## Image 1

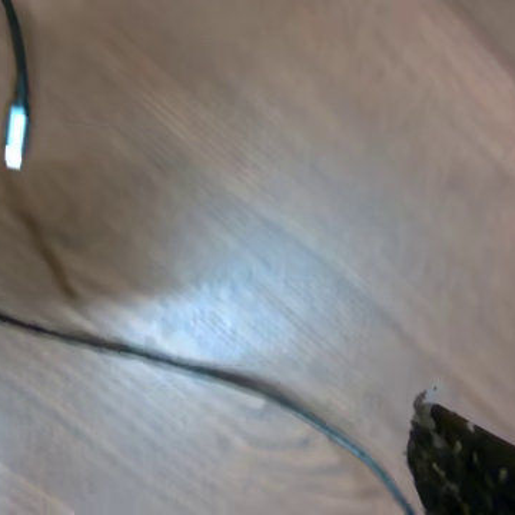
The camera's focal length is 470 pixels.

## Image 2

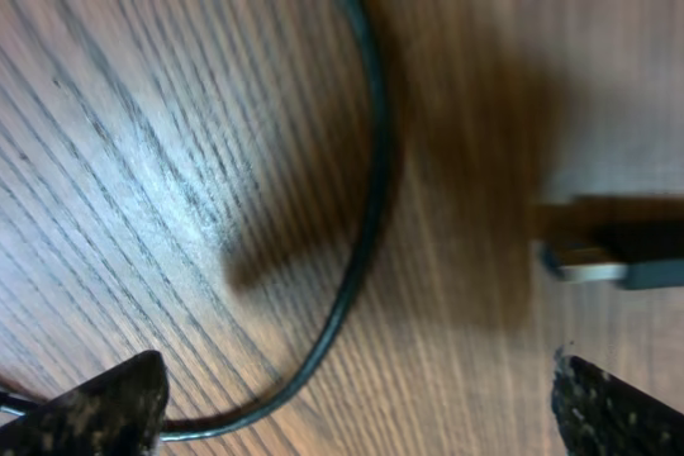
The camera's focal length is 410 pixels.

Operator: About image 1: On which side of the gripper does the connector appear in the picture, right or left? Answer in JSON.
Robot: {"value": "left"}
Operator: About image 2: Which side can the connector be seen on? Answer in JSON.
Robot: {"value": "right"}
